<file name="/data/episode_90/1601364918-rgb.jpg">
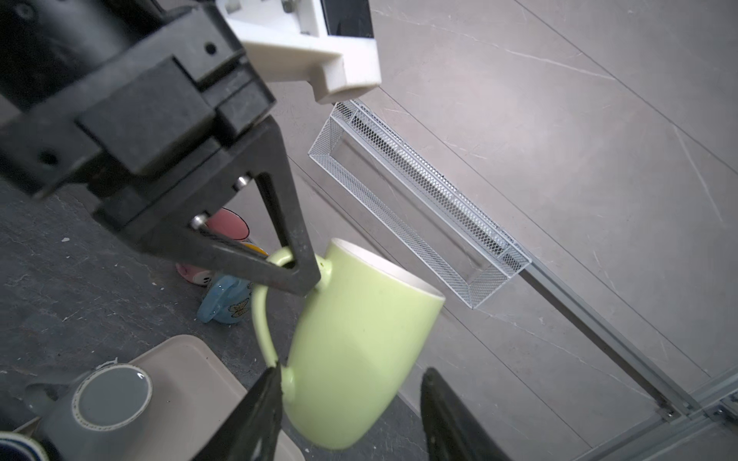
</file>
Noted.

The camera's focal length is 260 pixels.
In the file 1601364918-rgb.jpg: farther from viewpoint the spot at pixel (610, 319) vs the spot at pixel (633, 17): The spot at pixel (610, 319).
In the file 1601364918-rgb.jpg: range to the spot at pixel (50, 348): 29.3 cm.
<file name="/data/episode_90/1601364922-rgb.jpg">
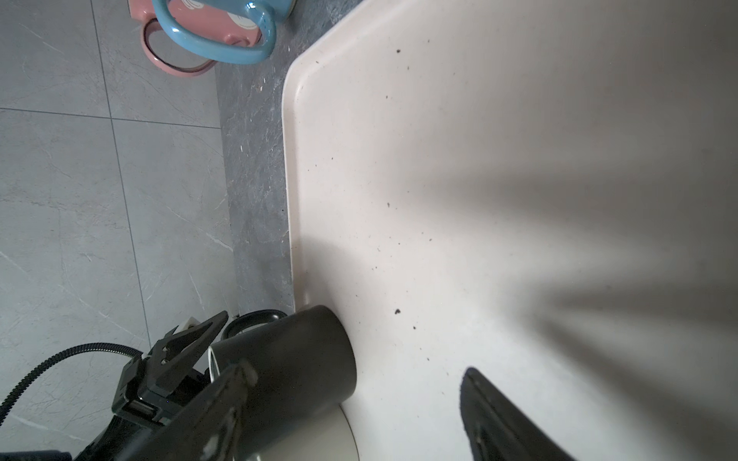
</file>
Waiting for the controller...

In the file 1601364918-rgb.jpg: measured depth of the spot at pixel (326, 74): 12.7 cm.
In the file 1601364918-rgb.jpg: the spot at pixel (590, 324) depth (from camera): 51.1 cm.
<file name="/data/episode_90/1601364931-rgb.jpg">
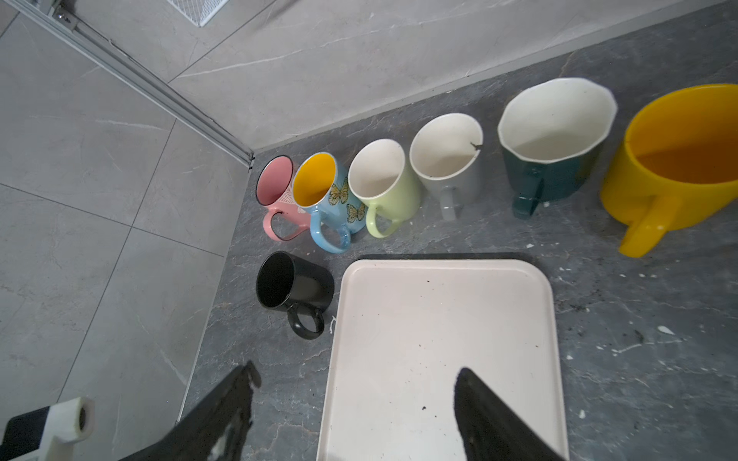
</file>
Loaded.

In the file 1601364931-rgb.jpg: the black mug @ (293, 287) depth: 35.3 cm.
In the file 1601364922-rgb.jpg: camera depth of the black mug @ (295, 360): 19.1 cm.
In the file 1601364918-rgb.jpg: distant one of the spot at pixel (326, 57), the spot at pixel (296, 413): The spot at pixel (296, 413).
